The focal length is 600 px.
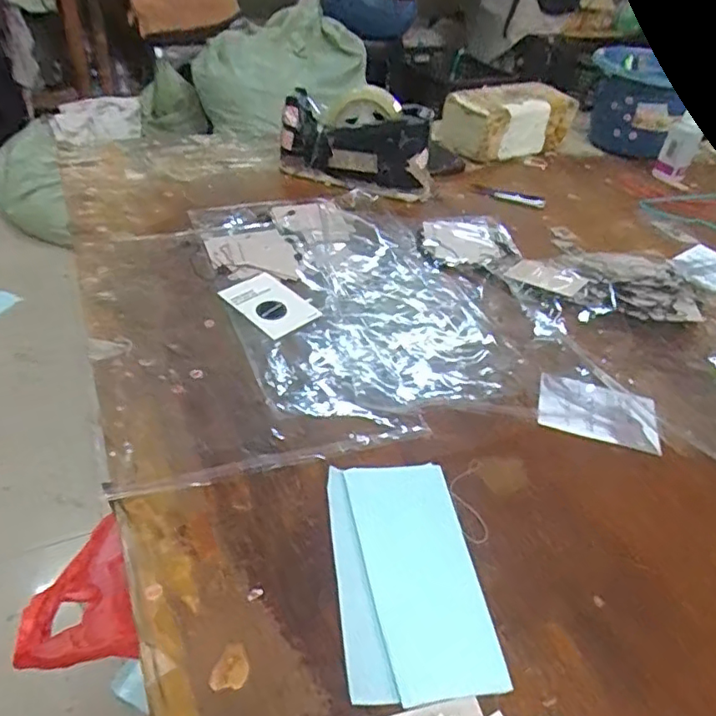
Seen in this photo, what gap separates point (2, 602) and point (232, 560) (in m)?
1.031

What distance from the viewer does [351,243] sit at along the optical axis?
27.22 inches

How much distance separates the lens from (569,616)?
381 millimetres

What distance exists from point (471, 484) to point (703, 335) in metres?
0.322

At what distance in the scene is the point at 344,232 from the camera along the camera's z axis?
0.708 m

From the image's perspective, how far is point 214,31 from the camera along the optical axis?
1.798 meters

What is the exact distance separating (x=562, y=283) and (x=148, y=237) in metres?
0.451

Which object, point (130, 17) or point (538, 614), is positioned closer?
point (538, 614)

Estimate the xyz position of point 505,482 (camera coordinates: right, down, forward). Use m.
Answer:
(0.111, 0.094, 0.453)

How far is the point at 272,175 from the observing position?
820 millimetres

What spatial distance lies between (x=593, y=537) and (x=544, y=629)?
0.087m

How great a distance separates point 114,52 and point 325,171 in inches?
67.19

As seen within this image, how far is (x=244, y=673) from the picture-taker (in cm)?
33.3

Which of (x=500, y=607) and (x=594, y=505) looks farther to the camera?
(x=594, y=505)

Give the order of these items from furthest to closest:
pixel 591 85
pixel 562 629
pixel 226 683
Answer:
pixel 591 85, pixel 562 629, pixel 226 683

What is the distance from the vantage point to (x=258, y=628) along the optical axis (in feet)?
1.155

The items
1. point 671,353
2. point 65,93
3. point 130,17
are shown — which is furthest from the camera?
point 65,93

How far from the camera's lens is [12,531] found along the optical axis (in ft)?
3.984

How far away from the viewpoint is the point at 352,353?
537 millimetres

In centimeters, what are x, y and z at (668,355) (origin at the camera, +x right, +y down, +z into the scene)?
(29.5, -0.3, 57.0)

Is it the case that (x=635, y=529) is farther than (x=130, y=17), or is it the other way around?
(x=130, y=17)

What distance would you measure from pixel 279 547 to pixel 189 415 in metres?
0.138

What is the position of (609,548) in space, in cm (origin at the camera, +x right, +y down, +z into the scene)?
(17.6, 13.4, 42.0)
